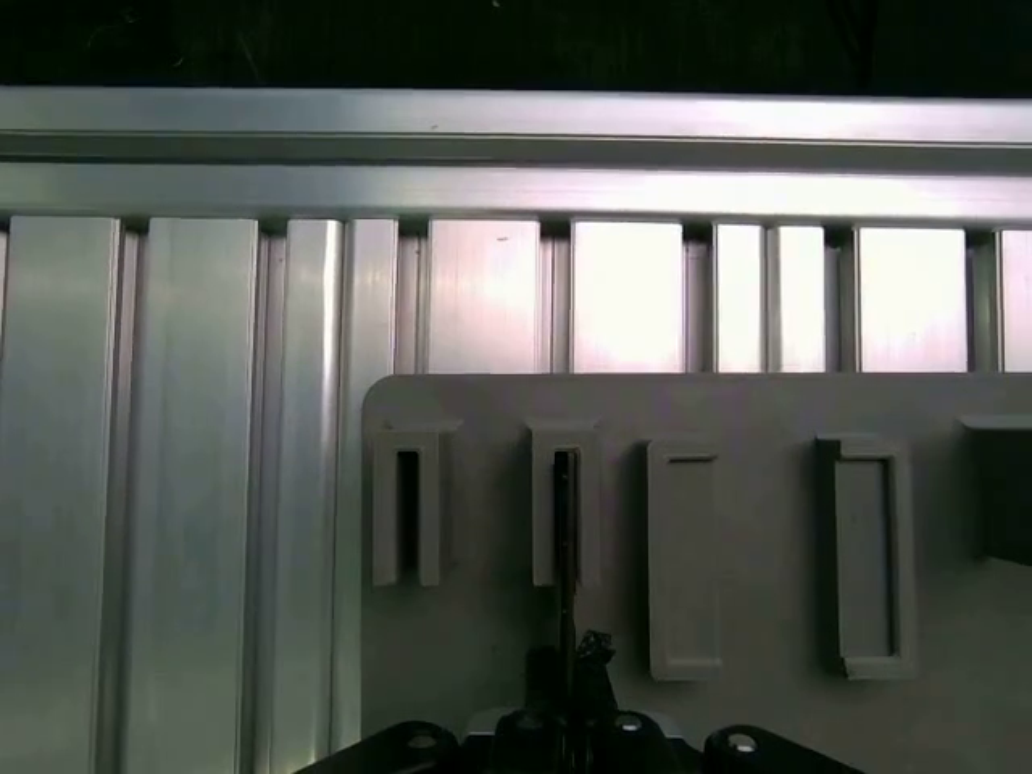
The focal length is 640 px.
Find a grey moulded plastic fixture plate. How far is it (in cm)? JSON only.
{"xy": [779, 524], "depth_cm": 16.8}
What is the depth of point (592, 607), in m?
0.17
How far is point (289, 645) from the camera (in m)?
0.17
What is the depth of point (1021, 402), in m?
0.17
